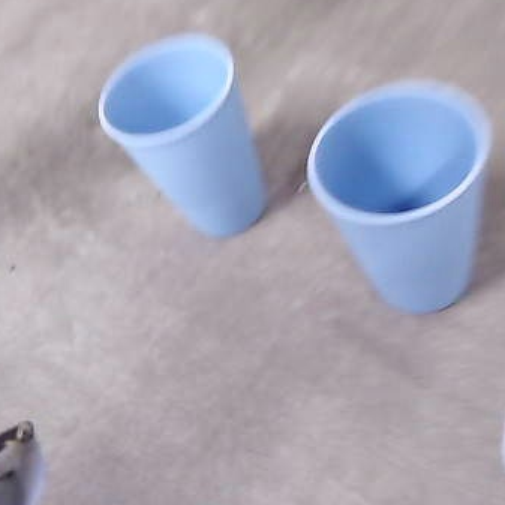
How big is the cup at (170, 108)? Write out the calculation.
Actual span ≈ 11.8 cm
Edges: (154, 42), (202, 231)
Span in pixels = √((202 − 154)² + (231 − 42)²) = 195 px
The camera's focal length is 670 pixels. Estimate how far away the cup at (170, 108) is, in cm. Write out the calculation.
Distance = focal length × actual span ÷ span in pixels = 670 × 11.8 ÷ 195 = 40.5 cm
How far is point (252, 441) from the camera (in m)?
0.377
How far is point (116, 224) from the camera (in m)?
0.494
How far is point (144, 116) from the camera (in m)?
0.415
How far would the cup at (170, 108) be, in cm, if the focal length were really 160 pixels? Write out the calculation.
Distance = focal length × actual span ÷ span in pixels = 160 × 11.8 ÷ 195 = 9.7 cm
